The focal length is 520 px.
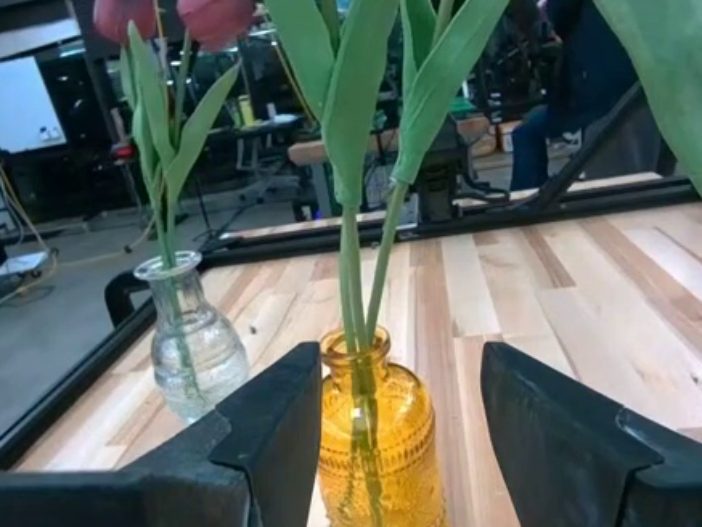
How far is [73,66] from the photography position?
471.4 cm

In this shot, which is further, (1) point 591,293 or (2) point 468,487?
(1) point 591,293

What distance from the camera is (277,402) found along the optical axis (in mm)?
77

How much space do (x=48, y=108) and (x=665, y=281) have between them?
17.949 ft

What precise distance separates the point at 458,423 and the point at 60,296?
3821 mm

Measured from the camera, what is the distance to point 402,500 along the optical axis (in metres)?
0.24

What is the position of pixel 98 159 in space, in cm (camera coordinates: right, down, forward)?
(-239.8, -98.2, 496.6)

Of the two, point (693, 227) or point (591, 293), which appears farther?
point (693, 227)

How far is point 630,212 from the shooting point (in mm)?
702

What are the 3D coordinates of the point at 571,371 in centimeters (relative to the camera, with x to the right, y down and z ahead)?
(17.0, 8.4, 39.7)

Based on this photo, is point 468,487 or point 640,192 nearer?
point 468,487

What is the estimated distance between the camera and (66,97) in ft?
15.63

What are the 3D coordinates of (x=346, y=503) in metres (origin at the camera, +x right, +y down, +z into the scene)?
(-0.002, 0.114, 0.242)

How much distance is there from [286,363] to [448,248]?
62.7 cm

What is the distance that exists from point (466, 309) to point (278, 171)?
4.23m

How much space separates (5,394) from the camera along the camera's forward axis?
7.749 feet

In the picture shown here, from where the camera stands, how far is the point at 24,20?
4.77 meters

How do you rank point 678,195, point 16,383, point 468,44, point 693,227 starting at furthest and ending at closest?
point 16,383 > point 678,195 > point 693,227 > point 468,44

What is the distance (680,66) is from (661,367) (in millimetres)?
353

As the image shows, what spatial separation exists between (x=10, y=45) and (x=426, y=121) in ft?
19.48

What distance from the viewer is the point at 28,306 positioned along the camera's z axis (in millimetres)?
3510

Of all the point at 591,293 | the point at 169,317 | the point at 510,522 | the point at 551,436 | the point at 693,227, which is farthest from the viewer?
the point at 693,227

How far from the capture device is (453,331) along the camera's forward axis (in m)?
0.49
